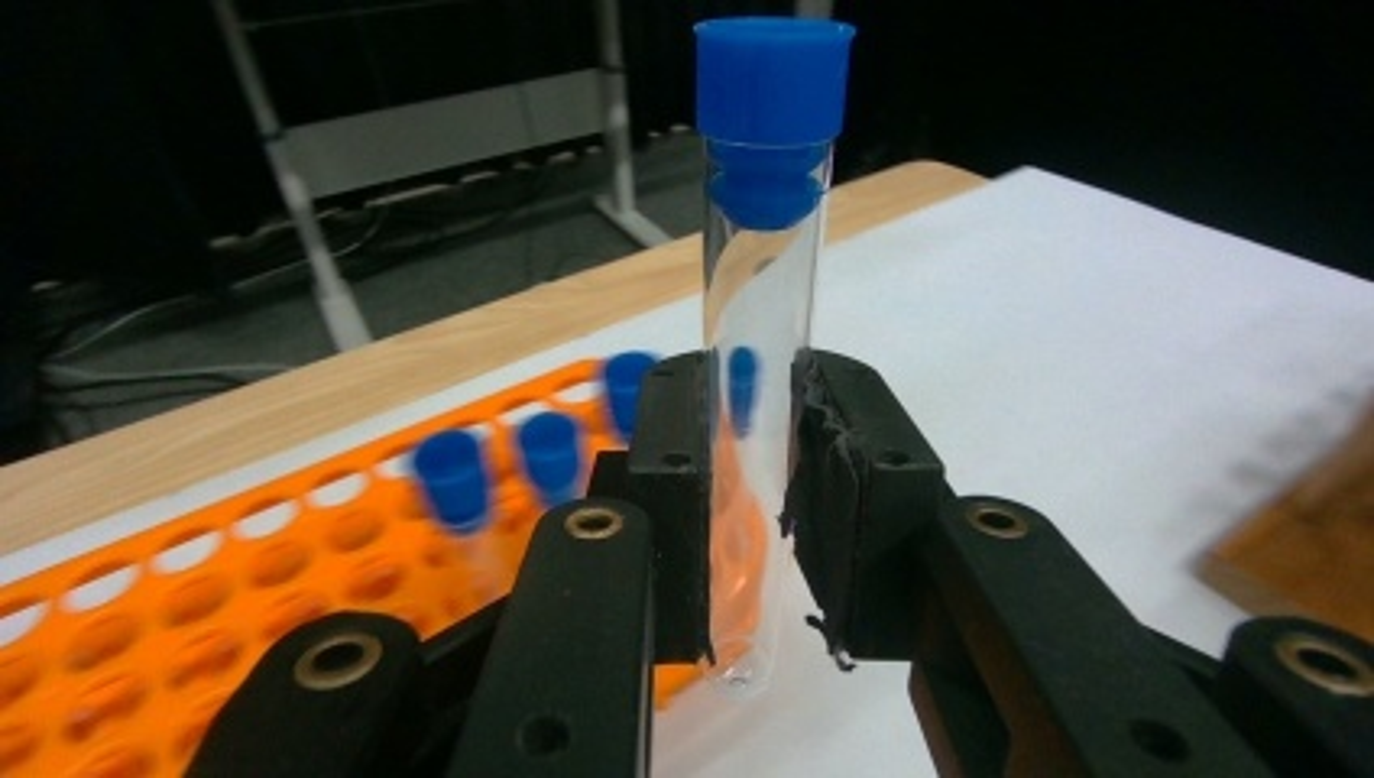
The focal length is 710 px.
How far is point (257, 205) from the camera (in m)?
1.842
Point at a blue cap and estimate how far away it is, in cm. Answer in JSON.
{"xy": [452, 471], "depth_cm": 14.2}
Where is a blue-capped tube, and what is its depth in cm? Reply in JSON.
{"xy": [769, 59], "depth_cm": 5.8}
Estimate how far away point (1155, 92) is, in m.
0.904
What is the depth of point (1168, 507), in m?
0.282
